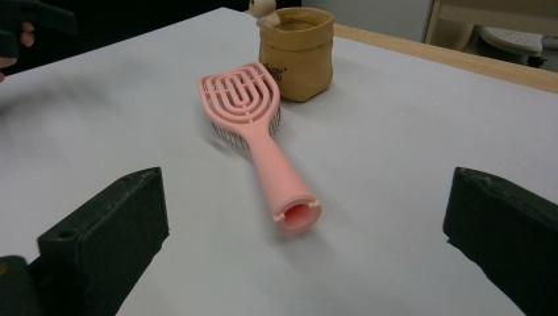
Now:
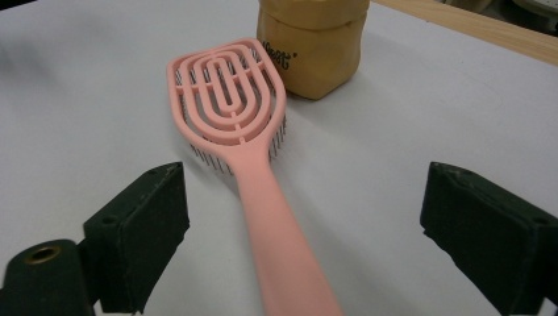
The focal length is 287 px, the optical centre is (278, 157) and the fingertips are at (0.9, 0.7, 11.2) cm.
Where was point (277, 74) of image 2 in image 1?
[273, 80]
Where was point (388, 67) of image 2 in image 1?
[356, 80]
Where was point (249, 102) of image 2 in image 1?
[254, 98]
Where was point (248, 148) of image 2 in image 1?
[255, 125]
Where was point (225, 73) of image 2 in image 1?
[238, 83]
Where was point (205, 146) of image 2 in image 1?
[226, 125]
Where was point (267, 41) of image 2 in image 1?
[266, 62]
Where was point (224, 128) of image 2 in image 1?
[238, 114]
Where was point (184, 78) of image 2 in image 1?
[210, 87]
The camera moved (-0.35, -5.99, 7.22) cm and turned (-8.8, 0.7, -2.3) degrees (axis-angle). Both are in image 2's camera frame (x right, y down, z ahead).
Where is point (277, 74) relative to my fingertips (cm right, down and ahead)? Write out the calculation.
Same point in image 1: (273, 80)
Lens distortion: small
Corrected for the turn = (273, 80) rotated by (8.8, -0.7, 2.3) degrees = (273, 30)
Disparity in y = 30 - 74 = -44 px
Pixels from centre = 30 - 157 = -127 px
Depth = (focal length * move down - pixels from centre * move ahead) / disparity = (287 * (-5.99) - (-127) * 7.22) / (-44) = (-1719.13 - (-916.94)) / (-44) = -802.19 / (-44) = 18.2 cm
Right of the camera = (x - centre x) * depth / focal length = (277 - 278) * 18.2 / 287 = -0.1 cm
Down from the camera = (y - centre y) * depth / focal length = (74 - 157) * 18.2 / 287 = -5.3 cm
Offset = (right, down, depth) - fingertips = (-0.1, -5.3, 18.2) - (0.9, 0.7, 11.2) = (-1.0, -6.0, 7.0) cm
Would closing now pinch that exact spot? no
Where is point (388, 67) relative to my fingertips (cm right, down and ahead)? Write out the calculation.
Same point in image 1: (356, 80)
Lens distortion: small
Corrected for the turn = (356, 80) rotated by (8.8, -0.7, 2.3) degrees = (360, 34)
Disparity in y = 34 - 67 = -33 px
Pixels from centre = 34 - 157 = -123 px
Depth = (focal length * move down - pixels from centre * move ahead) / disparity = (287 * (-5.99) - (-123) * 7.22) / (-33) = (-1719.13 - (-888.06)) / (-33) = -831.07 / (-33) = 25.2 cm
Right of the camera = (x - centre x) * depth / focal length = (388 - 278) * 25.2 / 287 = 9.7 cm
Down from the camera = (y - centre y) * depth / focal length = (67 - 157) * 25.2 / 287 = -7.9 cm
Offset = (right, down, depth) - fingertips = (9.7, -7.9, 25.2) - (0.9, 0.7, 11.2) = (8.8, -8.6, 14.0) cm
Would closing now pinch that exact spot? no
